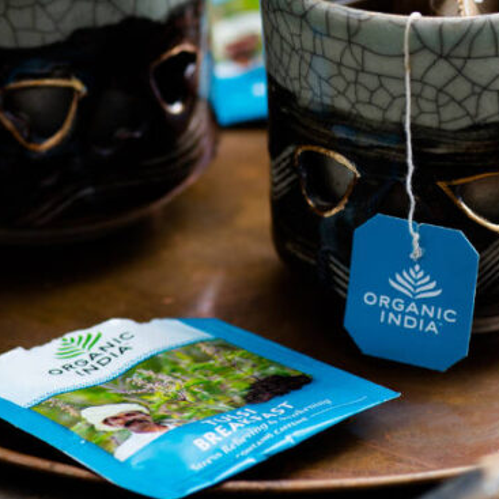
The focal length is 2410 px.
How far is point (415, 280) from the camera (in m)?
0.518
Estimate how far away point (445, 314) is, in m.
0.521
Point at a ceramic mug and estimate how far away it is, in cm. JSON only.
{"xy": [464, 90], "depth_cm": 50.2}
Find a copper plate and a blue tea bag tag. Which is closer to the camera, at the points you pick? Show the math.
Copper plate: at (231, 275), depth ≈ 57.6 cm
Blue tea bag tag: at (411, 293), depth ≈ 52.0 cm
Comparison: 52.0 < 57.6
Closer to the camera: blue tea bag tag
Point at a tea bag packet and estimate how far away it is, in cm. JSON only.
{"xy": [167, 401], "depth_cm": 51.7}
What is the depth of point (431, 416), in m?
0.522
